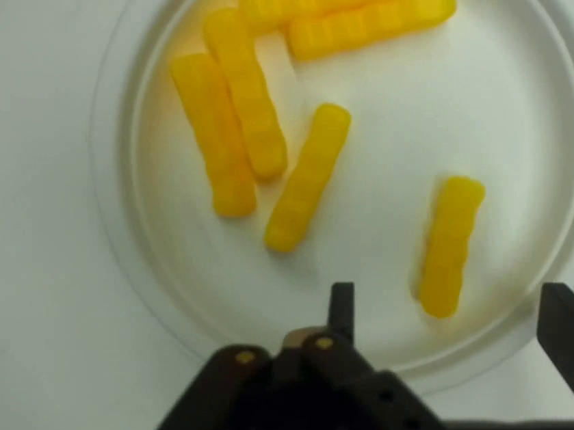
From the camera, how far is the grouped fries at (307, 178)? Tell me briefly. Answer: The grouped fries at (307, 178) lies at roughly 16.8 cm from the camera.
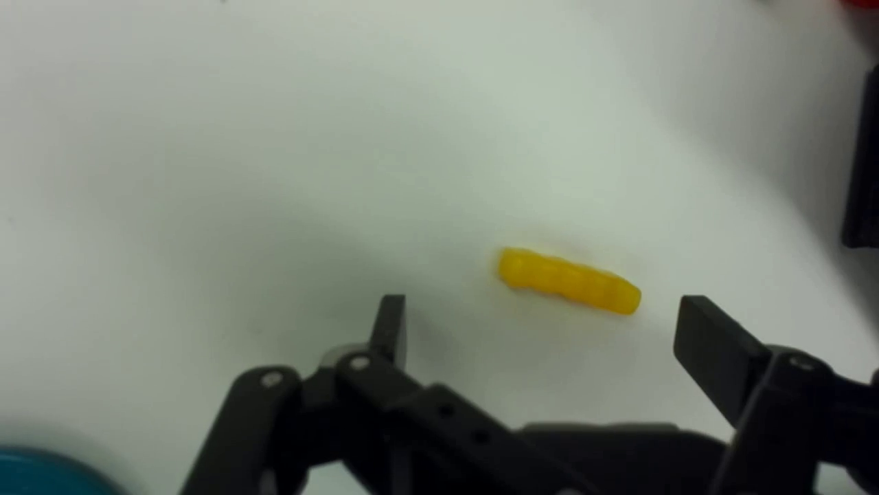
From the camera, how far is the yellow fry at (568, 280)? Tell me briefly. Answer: The yellow fry at (568, 280) lies at roughly 18.1 cm from the camera.
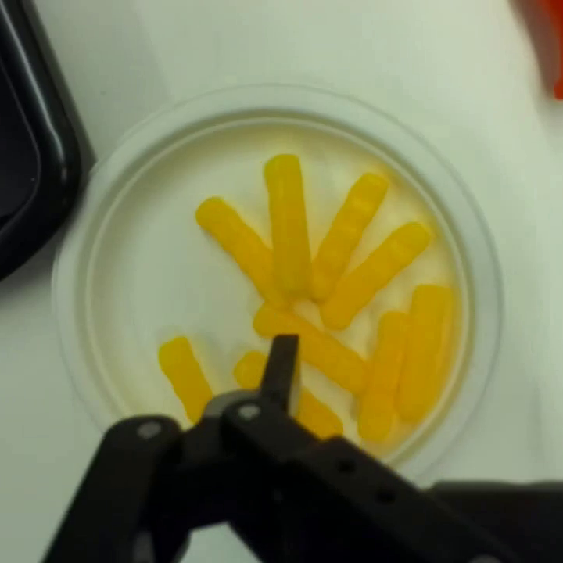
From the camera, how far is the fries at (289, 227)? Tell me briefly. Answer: The fries at (289, 227) lies at roughly 22.0 cm from the camera.
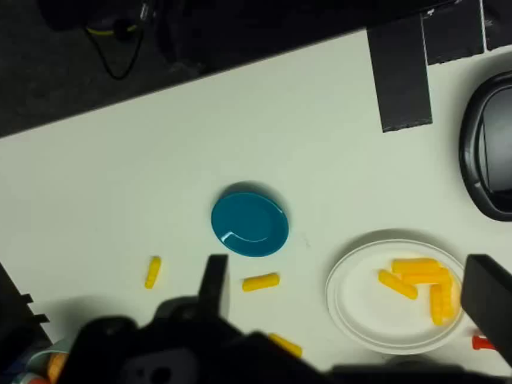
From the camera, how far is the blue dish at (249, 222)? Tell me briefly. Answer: The blue dish at (249, 222) lies at roughly 55.0 cm from the camera.
